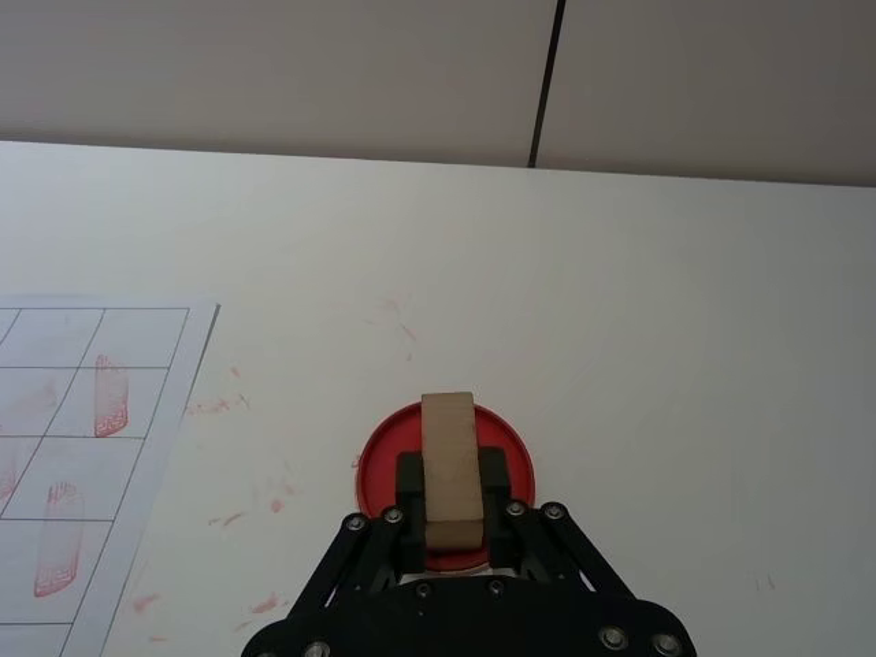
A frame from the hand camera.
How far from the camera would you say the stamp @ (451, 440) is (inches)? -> 6.6
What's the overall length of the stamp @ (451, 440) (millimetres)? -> 48
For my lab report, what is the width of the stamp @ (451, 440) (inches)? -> 0.7
